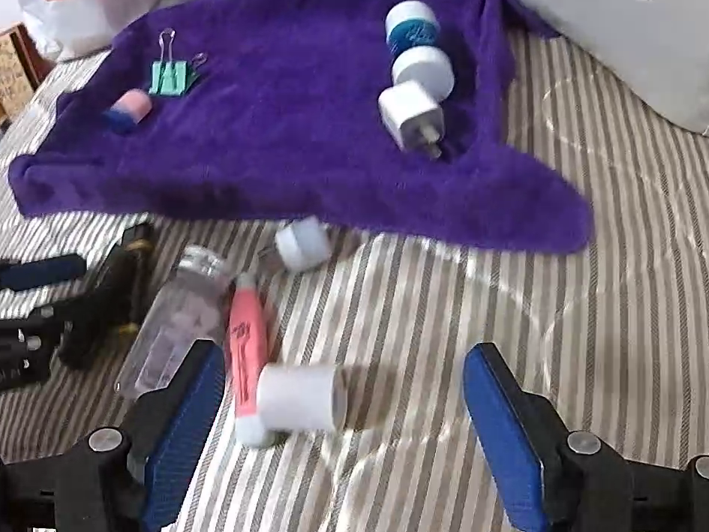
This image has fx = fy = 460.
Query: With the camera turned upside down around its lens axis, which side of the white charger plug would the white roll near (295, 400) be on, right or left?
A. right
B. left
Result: A.
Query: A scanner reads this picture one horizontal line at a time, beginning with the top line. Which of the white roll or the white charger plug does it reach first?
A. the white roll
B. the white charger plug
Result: B.
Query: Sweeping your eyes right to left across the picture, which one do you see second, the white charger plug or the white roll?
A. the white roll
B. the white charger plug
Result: A.
